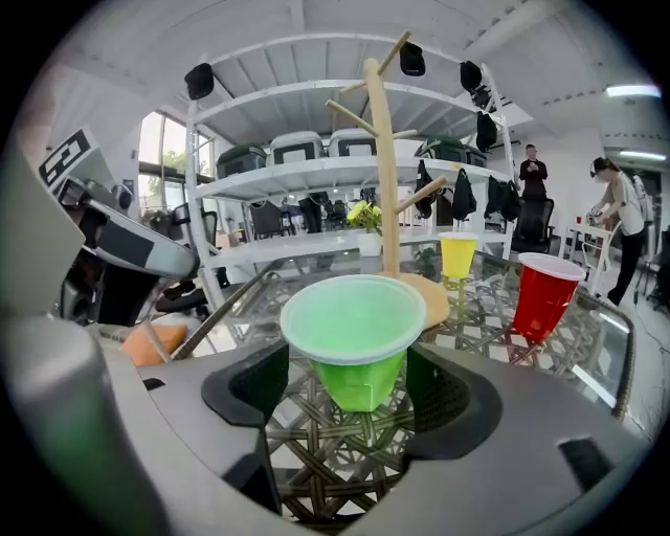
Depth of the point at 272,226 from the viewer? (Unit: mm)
1939
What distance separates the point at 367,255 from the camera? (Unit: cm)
46.0
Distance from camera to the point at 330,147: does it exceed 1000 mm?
no
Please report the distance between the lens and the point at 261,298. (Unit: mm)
286
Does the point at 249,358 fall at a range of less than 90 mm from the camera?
yes
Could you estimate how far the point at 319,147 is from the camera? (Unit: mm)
728
